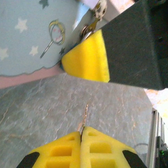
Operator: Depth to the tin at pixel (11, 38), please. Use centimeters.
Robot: Roughly 8.5cm from the viewpoint.
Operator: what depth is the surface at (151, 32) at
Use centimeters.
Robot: It's about 8.5cm away.
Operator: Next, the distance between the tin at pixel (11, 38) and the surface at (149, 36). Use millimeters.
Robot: I get 85mm.
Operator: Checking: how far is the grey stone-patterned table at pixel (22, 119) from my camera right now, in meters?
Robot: I'd estimate 0.151m.
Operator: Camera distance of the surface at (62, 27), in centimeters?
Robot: Somewhere near 10.2cm.
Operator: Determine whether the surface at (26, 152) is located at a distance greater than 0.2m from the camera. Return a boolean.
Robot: false
